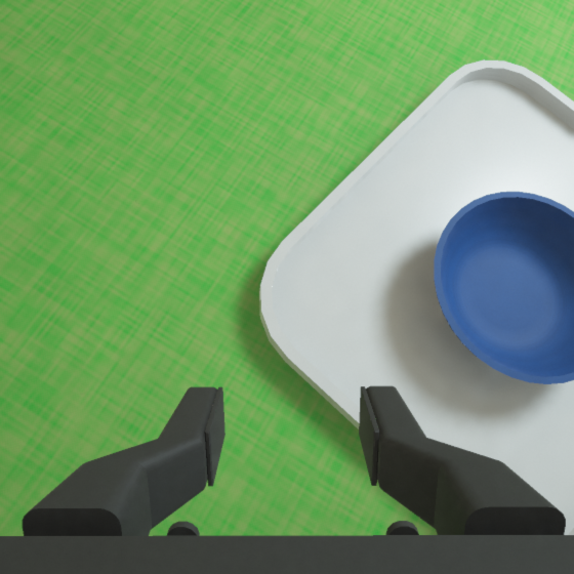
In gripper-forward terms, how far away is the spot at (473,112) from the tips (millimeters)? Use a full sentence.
To be level with the spot at (473,112), the gripper must still advance 159 mm.

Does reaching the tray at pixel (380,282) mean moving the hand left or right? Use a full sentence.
The lateral correction needed for the tray at pixel (380,282) is to the right.

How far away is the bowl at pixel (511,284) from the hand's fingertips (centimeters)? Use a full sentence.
Distance from the claw tips to the bowl at pixel (511,284) is estimated at 14.8 cm.

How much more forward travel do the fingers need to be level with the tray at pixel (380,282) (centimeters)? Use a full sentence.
For the fingertips to be even with the tray at pixel (380,282), the arm must advance 10.1 cm.

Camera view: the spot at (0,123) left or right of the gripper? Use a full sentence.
In the photo, the spot at (0,123) is found to the left of the gripper.

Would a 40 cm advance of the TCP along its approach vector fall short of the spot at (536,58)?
No

